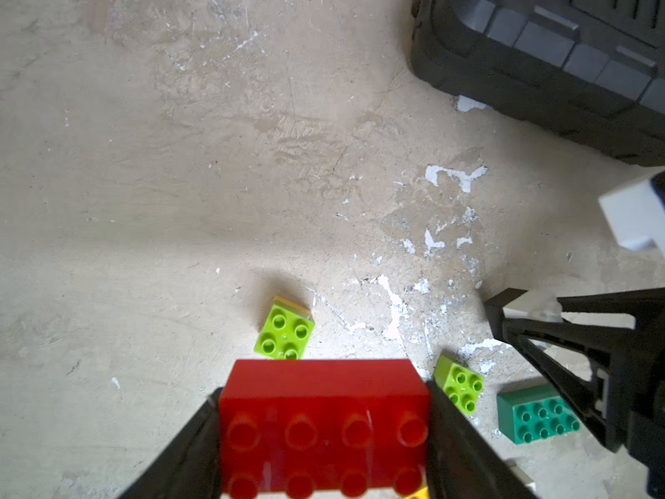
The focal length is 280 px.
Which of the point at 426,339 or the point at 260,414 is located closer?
the point at 260,414

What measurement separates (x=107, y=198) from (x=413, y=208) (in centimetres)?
24.0

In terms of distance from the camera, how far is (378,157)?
0.238m

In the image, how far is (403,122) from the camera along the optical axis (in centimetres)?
24.2

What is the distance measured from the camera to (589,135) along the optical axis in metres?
0.240

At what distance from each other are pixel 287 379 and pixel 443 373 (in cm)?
19.0

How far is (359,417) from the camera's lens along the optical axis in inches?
3.11

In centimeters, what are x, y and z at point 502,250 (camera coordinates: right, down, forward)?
(15.6, 0.1, 25.8)

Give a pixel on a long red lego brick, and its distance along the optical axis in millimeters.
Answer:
(322, 428), 80 millimeters

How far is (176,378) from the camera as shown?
21.1 cm

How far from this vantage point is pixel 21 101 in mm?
194

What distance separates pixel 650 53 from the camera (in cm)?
18.9

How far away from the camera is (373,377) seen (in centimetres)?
9.1

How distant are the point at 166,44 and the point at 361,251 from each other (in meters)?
0.214

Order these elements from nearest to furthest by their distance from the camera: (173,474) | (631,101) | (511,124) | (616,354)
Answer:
1. (173,474)
2. (616,354)
3. (631,101)
4. (511,124)

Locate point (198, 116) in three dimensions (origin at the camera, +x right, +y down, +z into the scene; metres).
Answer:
(-0.104, -0.096, 0.214)

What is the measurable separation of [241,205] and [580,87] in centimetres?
26.1

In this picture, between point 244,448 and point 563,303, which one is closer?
point 244,448
